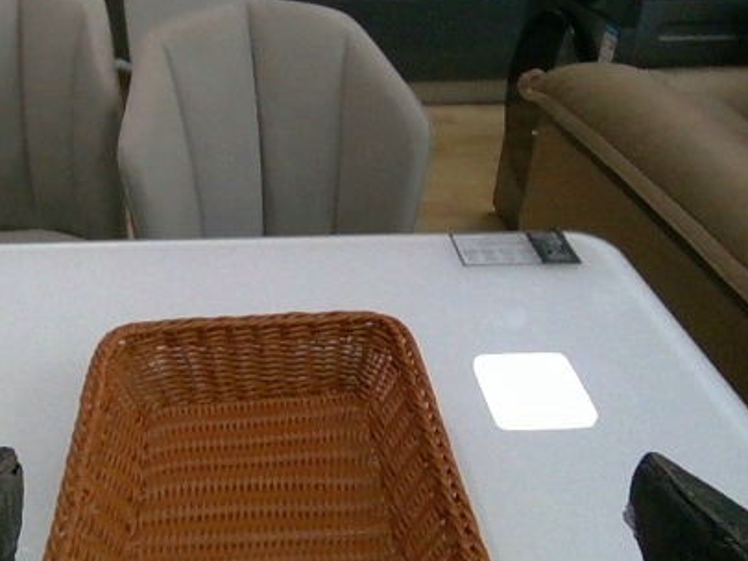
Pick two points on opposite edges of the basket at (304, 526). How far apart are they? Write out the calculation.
Real size ≈ 23.8 cm
Endpoints: (53, 528), (476, 525)
Size in the image = sqrt((476 - 53)^2 + (528 - 525)^2) = 423 px
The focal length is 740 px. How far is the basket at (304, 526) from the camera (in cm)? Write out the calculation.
Distance from the camera = focal length * real size / size in the image = 740 * 23.8 / 423 = 41.6 cm
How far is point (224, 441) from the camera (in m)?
0.545
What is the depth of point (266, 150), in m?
1.162
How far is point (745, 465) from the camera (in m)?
0.562
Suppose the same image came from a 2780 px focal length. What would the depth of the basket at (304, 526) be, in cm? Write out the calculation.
Distance from the camera = focal length * real size / size in the image = 2780 * 23.8 / 423 = 156.4 cm
